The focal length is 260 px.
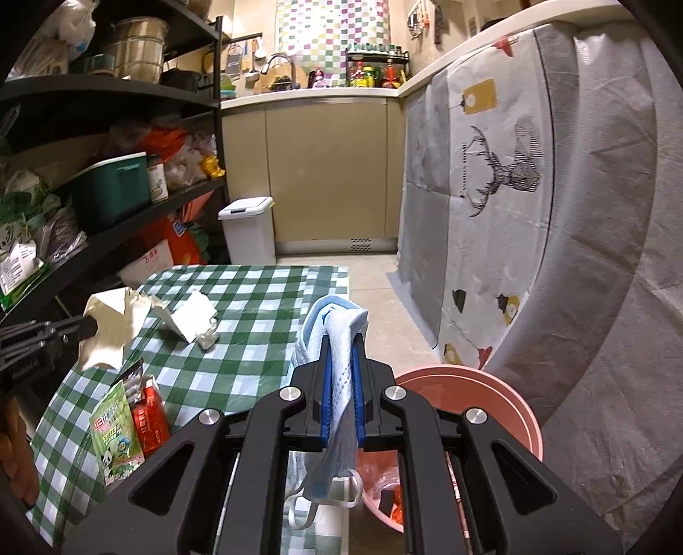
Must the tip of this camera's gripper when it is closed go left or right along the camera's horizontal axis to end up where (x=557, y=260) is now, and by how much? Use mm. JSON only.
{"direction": "right", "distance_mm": 248}

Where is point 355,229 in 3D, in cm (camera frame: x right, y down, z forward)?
(7.0, -25.2, 129.6)

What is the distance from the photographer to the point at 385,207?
1.23 m

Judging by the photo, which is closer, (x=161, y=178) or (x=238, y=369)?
(x=238, y=369)

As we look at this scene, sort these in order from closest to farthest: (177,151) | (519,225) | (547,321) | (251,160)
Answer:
(547,321)
(519,225)
(177,151)
(251,160)

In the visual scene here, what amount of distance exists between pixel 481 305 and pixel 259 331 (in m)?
0.43

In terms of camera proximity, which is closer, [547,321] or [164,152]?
[547,321]

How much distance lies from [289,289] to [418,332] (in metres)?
0.52

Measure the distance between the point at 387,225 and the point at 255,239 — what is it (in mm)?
644

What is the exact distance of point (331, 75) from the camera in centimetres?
136.0

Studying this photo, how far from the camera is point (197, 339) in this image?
0.33 meters

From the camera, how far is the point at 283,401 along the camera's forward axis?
0.07m

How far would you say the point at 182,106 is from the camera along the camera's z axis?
709mm

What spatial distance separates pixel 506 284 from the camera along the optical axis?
1.326ft

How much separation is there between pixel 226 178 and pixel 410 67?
1.31 meters

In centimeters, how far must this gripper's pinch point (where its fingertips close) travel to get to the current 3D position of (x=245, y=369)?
23.6

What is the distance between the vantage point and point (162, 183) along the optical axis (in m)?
0.63

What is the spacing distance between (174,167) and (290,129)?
540mm

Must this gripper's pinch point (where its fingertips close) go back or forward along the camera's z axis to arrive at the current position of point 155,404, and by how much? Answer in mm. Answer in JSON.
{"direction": "forward", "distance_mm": 89}

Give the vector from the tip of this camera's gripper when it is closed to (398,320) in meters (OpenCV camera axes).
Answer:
(0.197, 0.105, 0.767)

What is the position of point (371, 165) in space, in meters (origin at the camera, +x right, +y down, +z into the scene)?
(0.137, -0.527, 1.122)

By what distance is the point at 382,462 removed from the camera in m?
0.40

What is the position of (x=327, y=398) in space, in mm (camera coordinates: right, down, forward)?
(-5, 39, 81)

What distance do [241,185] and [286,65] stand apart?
2.787 feet

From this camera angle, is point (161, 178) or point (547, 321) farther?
point (161, 178)

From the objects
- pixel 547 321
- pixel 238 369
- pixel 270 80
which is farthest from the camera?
pixel 270 80

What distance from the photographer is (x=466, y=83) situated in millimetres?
378
